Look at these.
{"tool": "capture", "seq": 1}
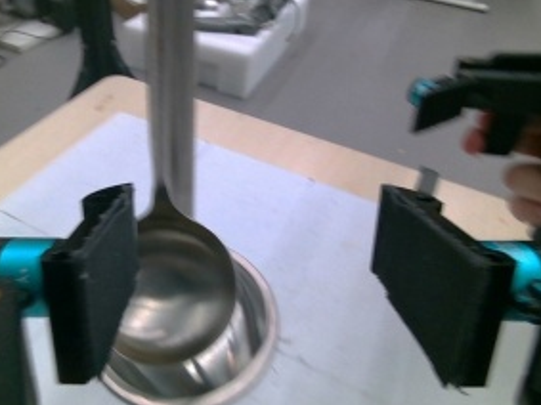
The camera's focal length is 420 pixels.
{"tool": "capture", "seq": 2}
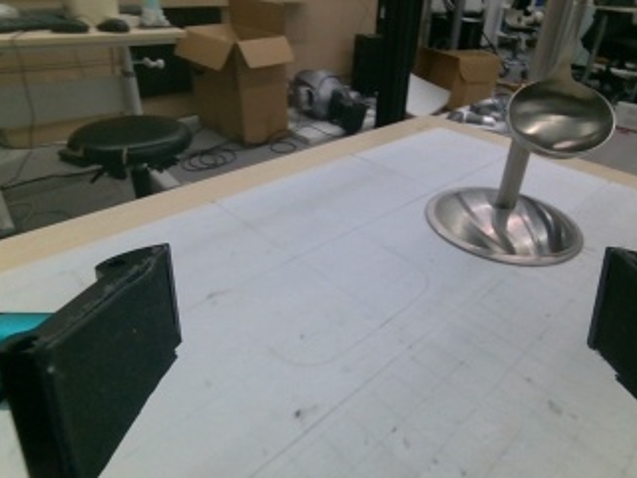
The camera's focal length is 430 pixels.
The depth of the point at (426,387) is 0.251 m.
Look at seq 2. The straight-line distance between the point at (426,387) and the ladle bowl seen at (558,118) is 0.253 m.
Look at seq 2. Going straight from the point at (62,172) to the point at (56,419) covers 2.315 m.
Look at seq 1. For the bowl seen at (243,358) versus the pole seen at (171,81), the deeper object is the bowl.
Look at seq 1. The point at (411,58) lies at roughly 2.300 m from the camera.
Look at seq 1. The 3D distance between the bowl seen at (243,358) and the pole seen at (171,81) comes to 0.207 m.
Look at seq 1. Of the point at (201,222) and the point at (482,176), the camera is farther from the point at (482,176).
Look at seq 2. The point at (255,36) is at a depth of 2.321 m.
